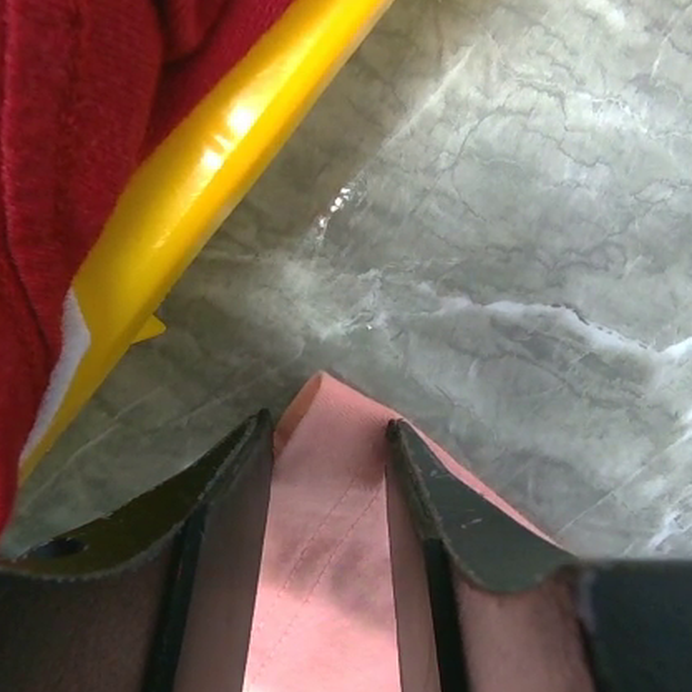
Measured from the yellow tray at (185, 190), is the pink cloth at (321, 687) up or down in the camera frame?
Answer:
Down
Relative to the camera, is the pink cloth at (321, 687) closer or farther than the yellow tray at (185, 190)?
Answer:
Farther
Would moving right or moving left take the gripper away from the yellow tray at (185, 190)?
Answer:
Right
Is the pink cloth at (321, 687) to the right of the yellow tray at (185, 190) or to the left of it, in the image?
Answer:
Right
